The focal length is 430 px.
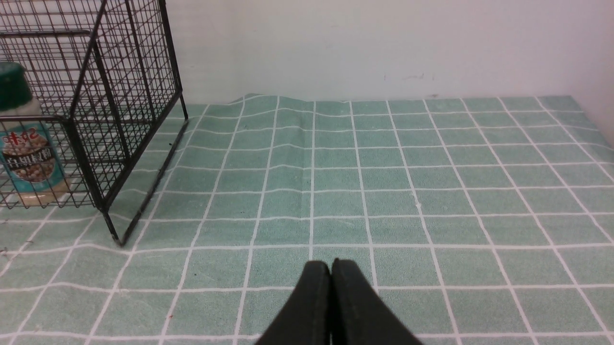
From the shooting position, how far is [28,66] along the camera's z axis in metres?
0.549

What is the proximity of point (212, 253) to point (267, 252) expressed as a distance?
46 millimetres

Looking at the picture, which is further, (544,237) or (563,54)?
(563,54)

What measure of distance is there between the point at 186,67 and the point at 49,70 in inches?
6.60

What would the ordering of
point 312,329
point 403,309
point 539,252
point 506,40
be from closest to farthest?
point 312,329 < point 403,309 < point 539,252 < point 506,40

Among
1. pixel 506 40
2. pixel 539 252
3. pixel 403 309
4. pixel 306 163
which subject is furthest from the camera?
pixel 506 40

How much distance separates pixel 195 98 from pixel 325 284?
0.538 metres

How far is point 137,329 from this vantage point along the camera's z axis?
30.0 cm

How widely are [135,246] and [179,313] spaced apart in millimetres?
88

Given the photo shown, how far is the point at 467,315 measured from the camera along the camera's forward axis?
301 millimetres

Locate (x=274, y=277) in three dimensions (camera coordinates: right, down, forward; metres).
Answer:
(-0.032, 0.075, 0.334)

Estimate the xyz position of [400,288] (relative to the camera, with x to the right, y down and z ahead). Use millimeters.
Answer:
(62, 80, 322)

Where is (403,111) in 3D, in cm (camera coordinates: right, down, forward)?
(11.4, -9.0, 56.6)

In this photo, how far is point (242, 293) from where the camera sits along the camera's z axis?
12.71 inches

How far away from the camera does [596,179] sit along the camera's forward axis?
0.428 metres

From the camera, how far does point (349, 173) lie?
0.451 meters

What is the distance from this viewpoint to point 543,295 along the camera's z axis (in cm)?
31.4

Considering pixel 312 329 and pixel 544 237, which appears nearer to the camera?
pixel 312 329

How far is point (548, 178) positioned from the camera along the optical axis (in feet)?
1.419

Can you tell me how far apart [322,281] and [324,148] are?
0.398 m

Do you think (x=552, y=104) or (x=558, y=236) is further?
(x=552, y=104)

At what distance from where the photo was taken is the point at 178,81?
0.516m

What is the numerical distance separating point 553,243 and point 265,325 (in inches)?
9.49
